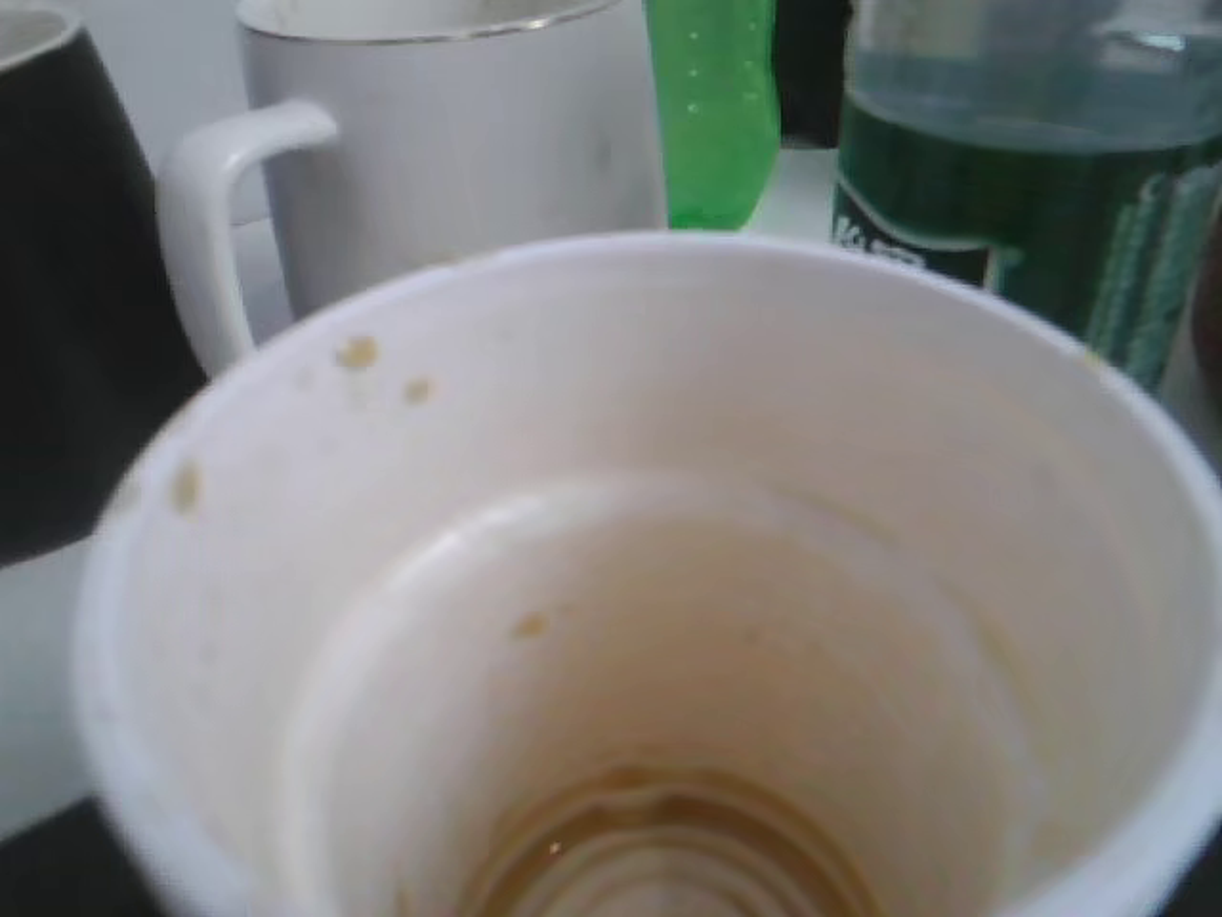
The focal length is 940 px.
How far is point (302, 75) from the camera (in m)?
0.167
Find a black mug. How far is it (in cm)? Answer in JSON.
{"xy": [100, 363], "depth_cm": 18.3}
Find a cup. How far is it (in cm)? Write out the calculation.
Location: (430, 132)
Edges: (160, 209), (648, 49)
Size in pixels = √((648 − 160)² + (209 − 49)²) = 514 px
Actual size ≈ 9.7 cm
Depth = focal length × actual size / size in pixels = 940 × 9.7 / 514 = 17.7 cm
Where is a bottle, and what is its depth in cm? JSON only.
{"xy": [1033, 144], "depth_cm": 13.0}
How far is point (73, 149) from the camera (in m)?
0.172
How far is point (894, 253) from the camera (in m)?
0.148
